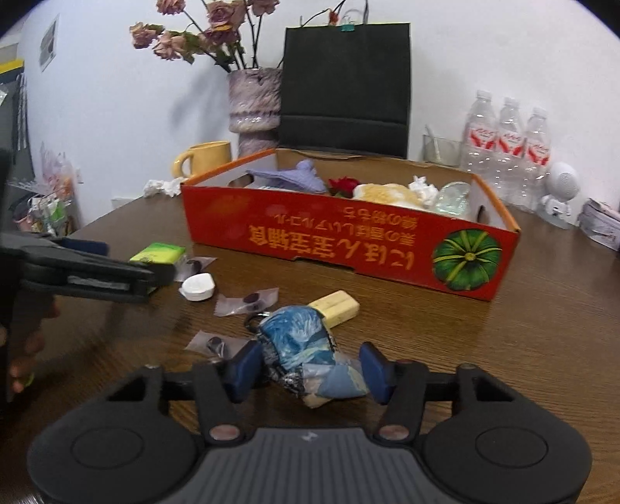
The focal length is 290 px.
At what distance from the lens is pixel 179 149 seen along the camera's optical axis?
2.593ft

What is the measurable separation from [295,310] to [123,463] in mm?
117

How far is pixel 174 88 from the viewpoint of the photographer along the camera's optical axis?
681mm

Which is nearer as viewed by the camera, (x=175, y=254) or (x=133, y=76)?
(x=175, y=254)

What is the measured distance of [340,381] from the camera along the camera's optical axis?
0.122 metres

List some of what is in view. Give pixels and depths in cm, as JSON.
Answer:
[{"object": "black paper bag", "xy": [345, 85], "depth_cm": 43.7}, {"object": "red cardboard box", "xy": [349, 248], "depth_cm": 24.4}, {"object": "yellow mug", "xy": [205, 157], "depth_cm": 51.8}, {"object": "pale yellow bar", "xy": [337, 306], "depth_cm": 20.2}, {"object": "blue patterned pouch", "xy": [298, 341], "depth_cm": 13.7}, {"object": "white round case", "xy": [198, 287], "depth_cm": 22.2}]

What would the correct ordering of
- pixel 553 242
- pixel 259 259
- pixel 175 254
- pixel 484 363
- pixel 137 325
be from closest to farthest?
pixel 484 363, pixel 137 325, pixel 175 254, pixel 259 259, pixel 553 242

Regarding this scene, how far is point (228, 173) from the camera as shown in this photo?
0.345 metres

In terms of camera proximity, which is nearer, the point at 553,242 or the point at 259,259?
the point at 259,259

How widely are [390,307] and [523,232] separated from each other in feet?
1.099

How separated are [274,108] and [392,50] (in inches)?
10.89

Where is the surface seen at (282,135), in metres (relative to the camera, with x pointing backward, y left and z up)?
(-0.528, 0.058, 0.289)

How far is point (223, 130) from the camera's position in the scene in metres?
0.704

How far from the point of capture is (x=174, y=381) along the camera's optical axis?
83 millimetres

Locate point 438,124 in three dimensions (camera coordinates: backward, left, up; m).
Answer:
(-0.499, -0.266, 0.325)

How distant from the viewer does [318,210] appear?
23.2cm

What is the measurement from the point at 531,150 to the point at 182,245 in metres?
0.617

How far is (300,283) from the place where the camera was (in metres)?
0.247
